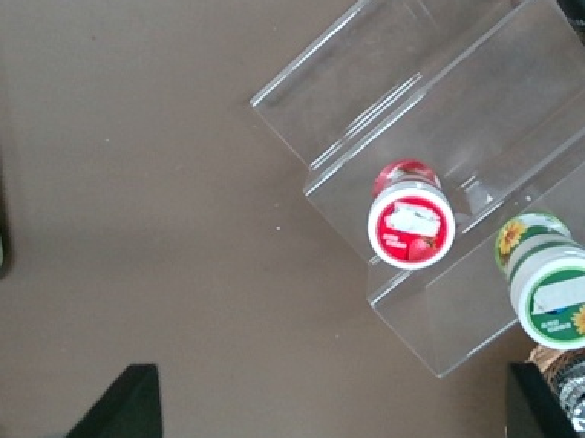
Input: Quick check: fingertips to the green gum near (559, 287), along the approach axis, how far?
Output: 15.4 cm.
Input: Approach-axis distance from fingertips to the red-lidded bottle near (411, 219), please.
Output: The red-lidded bottle near (411, 219) is 21.6 cm ahead.
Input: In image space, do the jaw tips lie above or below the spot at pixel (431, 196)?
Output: In the picture, the jaw tips are below the spot at pixel (431, 196).
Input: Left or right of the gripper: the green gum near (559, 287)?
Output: The answer is right.
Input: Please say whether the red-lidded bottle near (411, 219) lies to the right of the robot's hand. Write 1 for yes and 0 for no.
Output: 1
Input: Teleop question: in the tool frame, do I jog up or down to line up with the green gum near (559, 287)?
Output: Shift down.
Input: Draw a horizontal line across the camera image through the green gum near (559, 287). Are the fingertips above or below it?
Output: In the camera image, the fingertips are below the green gum near (559, 287).
